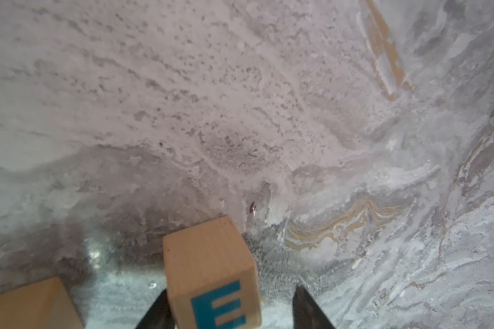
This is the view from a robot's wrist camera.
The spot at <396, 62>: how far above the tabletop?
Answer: 0.000 m
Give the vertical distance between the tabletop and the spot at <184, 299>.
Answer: 0.029 m
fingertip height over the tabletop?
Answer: 0.020 m
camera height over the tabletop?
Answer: 0.088 m
